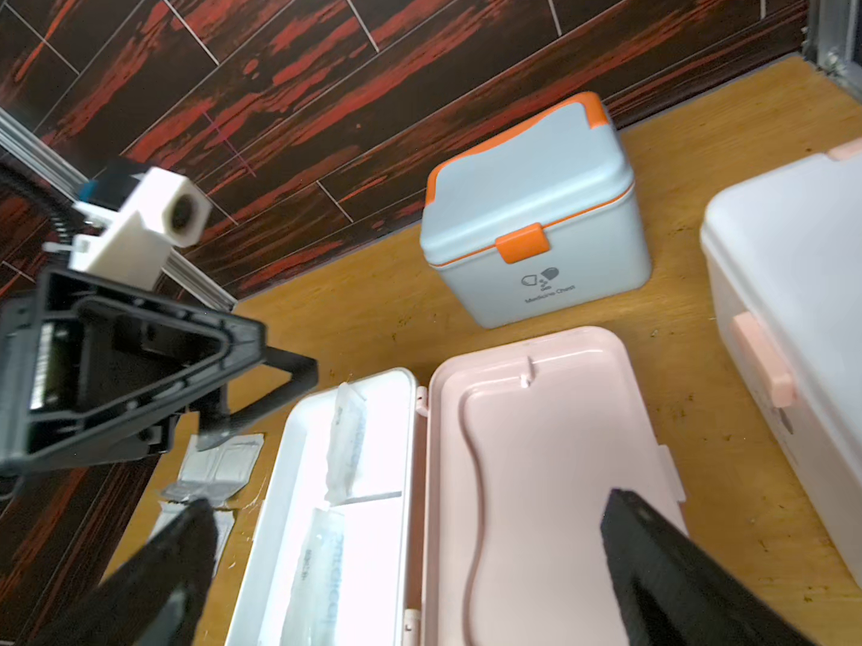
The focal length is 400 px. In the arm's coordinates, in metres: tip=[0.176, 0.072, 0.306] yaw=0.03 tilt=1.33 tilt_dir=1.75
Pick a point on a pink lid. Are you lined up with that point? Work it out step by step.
Pink lid: pixel (539, 423)
Going straight down, the gripper lands: below the picture
Offset right in the picture ~ -0.009 m
Offset up in the picture ~ 0.127 m
Picture right, in the arm's axes = (cos(yaw), sin(yaw)) = (cos(0.03), sin(0.03)) = (1.000, 0.030)
Picture up, in the arm's axes = (-sin(yaw), cos(yaw)) = (-0.030, 1.000)
Move = offset right * picture right + offset up * picture up = -0.009 * (1.000, 0.030) + 0.127 * (-0.030, 1.000) = (-0.013, 0.127) m
New position = tip + move = (0.176, 0.072) + (-0.013, 0.127) = (0.163, 0.199) m
Distance to move = sqrt((-0.013)**2 + 0.127**2) = 0.128 m
Lined up (within 0.02 m)? 0.128 >= 0.02, so no
